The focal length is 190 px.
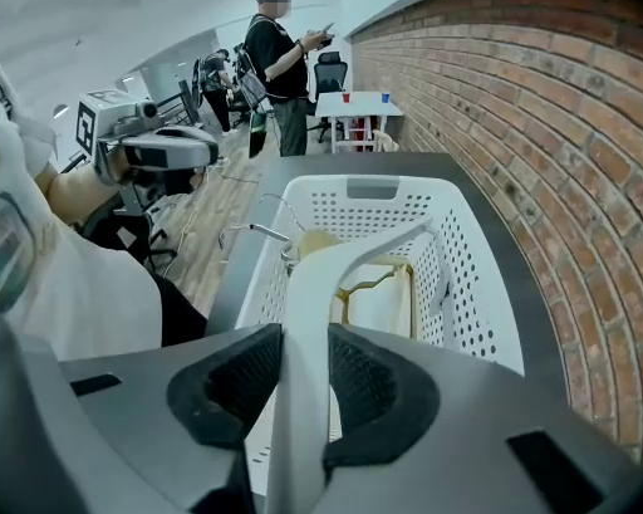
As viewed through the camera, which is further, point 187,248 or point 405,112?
point 187,248

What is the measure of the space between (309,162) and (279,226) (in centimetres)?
56.5

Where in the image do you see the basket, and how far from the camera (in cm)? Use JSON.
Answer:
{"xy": [460, 226], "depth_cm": 23.2}

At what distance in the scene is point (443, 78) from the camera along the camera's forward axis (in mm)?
546

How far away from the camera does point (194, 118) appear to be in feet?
9.949

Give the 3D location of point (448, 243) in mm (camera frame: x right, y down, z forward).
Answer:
(192, -16, 260)

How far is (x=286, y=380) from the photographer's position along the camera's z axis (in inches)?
4.21

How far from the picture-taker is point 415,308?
1.162 feet

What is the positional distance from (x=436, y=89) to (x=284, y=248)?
1.046 metres

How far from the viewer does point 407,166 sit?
2.073ft

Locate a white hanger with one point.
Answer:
(299, 288)

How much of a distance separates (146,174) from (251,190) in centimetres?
181.6

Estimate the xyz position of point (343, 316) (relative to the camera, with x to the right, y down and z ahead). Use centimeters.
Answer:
(4.2, 11.2, 35.9)

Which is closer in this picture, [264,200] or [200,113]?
[264,200]

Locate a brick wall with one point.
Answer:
[559, 138]

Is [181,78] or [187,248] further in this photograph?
[181,78]

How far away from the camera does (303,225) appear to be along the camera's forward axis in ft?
1.074

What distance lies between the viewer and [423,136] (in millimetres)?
859

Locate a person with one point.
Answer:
[283,63]

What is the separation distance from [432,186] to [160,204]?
9.002ft

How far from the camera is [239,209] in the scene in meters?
1.664
